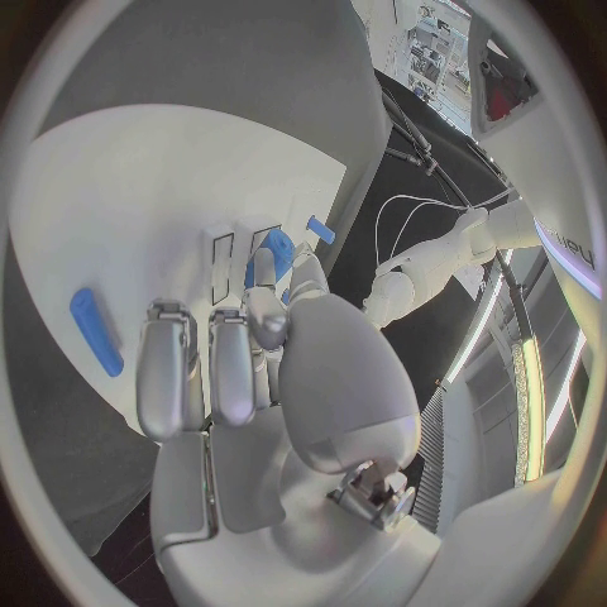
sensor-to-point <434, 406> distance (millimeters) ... 1402
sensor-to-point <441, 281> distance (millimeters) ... 318
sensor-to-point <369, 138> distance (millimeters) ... 298
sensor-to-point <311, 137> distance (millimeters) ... 148
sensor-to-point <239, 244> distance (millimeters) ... 131
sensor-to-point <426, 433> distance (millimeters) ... 1181
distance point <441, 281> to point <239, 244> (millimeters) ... 430
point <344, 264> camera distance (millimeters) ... 800
